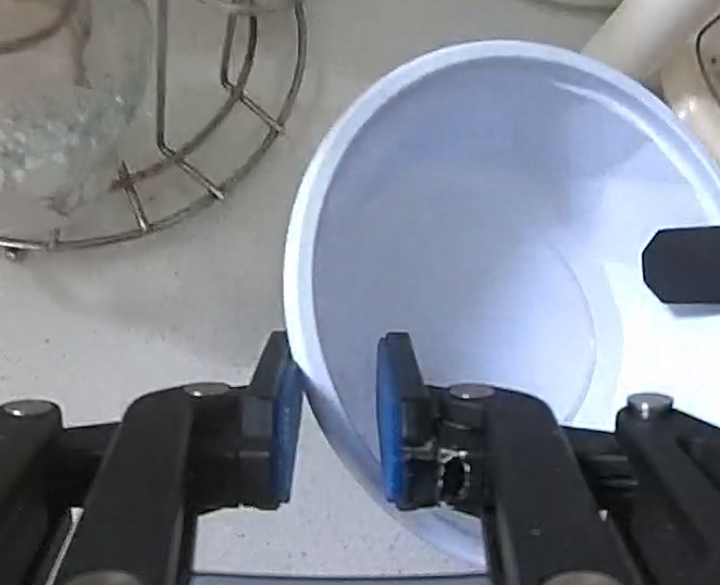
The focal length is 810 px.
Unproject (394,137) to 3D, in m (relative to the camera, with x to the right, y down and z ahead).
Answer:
(0.008, -0.034, 0.178)

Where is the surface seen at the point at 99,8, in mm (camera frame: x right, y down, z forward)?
(-57, -60, 161)

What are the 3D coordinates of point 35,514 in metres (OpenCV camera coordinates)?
(-0.035, 0.025, 0.082)

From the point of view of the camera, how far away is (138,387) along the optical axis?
23.4 centimetres

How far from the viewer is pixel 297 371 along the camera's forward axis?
14.1cm

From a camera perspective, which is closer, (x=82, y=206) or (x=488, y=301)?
(x=488, y=301)

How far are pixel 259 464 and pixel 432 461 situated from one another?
0.023 metres

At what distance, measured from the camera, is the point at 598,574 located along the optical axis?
67 mm

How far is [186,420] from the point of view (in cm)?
9.7

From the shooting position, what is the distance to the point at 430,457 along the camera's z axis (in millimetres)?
108

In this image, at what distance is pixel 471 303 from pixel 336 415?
6.7cm

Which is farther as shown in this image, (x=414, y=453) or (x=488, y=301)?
(x=488, y=301)

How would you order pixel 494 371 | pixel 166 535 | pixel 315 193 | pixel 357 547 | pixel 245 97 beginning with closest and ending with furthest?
1. pixel 166 535
2. pixel 315 193
3. pixel 494 371
4. pixel 357 547
5. pixel 245 97

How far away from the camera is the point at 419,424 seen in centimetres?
11.2

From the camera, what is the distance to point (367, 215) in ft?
0.602

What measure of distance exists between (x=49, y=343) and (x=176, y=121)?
83mm

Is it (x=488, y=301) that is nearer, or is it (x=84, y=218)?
(x=488, y=301)

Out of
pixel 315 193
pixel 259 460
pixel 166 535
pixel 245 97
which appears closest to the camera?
pixel 166 535

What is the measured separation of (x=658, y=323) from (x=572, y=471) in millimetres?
124

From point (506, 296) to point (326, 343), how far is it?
0.204 ft

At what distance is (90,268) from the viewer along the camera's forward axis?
0.241 metres

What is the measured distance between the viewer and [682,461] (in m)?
0.087

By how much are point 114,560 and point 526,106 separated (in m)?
0.151
